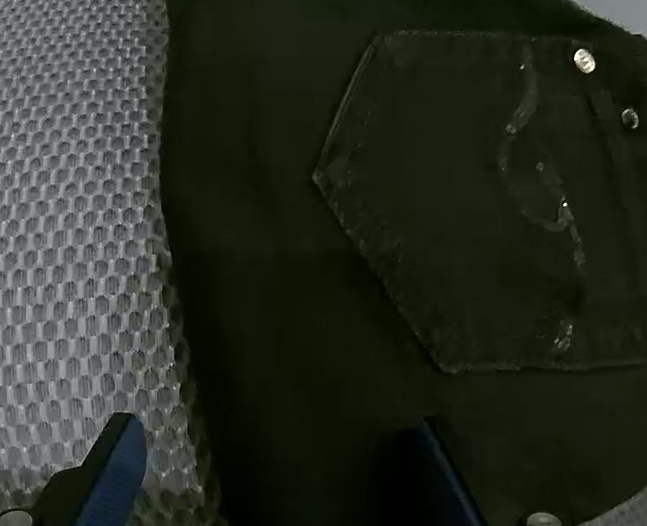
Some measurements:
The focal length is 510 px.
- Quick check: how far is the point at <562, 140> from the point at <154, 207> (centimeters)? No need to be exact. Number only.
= 14
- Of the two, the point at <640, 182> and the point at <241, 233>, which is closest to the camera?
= point at <241, 233>
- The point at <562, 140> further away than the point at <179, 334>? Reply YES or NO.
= YES.
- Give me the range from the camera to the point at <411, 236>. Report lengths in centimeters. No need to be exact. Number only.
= 14
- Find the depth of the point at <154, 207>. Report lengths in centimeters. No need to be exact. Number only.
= 15
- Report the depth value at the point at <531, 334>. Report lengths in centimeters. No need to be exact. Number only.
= 14
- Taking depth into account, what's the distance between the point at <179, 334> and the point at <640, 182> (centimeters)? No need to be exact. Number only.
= 18
